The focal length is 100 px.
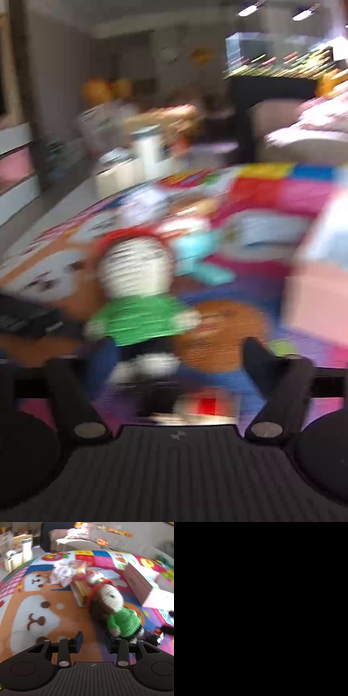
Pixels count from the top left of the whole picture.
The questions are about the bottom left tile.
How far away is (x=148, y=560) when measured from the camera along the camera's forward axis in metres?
0.551

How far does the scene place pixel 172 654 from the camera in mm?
153

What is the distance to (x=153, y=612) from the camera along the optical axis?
9.72 inches

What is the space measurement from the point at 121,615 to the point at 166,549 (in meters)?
1.319

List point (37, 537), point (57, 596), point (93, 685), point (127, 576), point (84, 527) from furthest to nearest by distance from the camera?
point (37, 537) → point (84, 527) → point (127, 576) → point (57, 596) → point (93, 685)

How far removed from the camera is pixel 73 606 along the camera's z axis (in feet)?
0.693

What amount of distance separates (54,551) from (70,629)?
1897mm

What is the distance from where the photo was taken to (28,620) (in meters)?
0.164

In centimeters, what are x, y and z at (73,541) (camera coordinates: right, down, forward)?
(-21.7, -103.6, 127.4)

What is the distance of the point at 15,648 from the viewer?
123mm

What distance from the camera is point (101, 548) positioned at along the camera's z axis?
1.211m

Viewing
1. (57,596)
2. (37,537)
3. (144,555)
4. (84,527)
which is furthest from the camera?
(37,537)

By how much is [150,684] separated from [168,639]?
9.00 inches

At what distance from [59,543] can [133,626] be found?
5.662 feet

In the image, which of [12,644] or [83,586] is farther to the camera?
[83,586]

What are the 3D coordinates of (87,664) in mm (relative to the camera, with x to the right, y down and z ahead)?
(0, 38, 60)

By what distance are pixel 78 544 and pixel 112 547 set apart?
0.513 meters

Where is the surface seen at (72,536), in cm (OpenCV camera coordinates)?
(-29.7, -133.5, 146.9)

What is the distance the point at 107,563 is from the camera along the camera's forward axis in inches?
17.24

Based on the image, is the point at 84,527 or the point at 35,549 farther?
the point at 84,527

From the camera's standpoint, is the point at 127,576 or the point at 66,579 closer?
the point at 66,579

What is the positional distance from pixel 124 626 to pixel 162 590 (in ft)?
0.576

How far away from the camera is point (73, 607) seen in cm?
20.9
